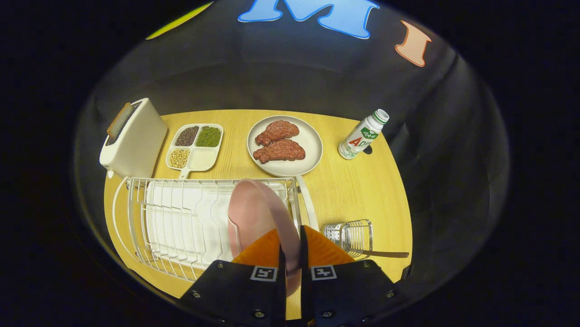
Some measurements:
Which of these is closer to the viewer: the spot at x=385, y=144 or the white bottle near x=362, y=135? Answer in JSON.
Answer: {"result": "white bottle near x=362, y=135"}
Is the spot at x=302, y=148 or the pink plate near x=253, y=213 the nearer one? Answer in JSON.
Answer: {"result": "pink plate near x=253, y=213"}
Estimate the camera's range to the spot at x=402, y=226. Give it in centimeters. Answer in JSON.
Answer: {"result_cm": 34.3}
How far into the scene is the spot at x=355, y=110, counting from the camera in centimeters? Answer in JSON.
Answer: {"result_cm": 48.6}
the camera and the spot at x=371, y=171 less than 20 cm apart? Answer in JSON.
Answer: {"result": false}
